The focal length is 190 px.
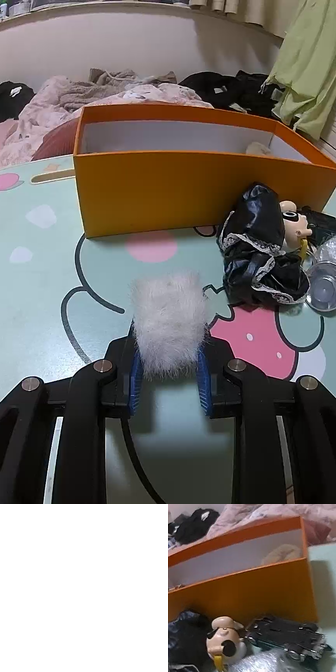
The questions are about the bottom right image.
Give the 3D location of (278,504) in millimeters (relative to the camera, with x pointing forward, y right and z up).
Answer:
(599, 77, 282)

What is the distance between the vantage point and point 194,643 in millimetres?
176

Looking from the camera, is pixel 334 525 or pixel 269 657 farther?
pixel 334 525

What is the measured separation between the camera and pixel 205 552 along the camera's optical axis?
12.71 inches

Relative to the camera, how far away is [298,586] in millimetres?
171

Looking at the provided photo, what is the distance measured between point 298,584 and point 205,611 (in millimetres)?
102

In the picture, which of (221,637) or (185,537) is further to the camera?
(185,537)

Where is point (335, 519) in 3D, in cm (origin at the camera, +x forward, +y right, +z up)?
(54.2, 25.2, 22.8)

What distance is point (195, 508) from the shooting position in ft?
4.559

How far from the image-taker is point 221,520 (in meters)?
1.157

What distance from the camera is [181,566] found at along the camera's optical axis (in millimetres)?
343

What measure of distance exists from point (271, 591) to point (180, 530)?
4.498 feet

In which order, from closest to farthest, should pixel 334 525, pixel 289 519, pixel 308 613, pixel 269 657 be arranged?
pixel 269 657 → pixel 308 613 → pixel 289 519 → pixel 334 525

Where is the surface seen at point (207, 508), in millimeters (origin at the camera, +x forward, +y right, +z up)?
(1360, -339, 609)

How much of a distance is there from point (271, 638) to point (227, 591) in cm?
6.2

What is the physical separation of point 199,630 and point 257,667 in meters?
0.078

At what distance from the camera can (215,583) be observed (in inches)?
7.21

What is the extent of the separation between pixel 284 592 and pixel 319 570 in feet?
0.362

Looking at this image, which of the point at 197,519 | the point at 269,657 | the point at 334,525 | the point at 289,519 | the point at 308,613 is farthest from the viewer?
the point at 197,519

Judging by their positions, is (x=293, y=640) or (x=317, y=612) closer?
(x=293, y=640)

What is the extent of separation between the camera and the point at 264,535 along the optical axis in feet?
0.964

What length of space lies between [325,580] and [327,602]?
0.140ft

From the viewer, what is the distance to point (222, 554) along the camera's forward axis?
1.050 ft
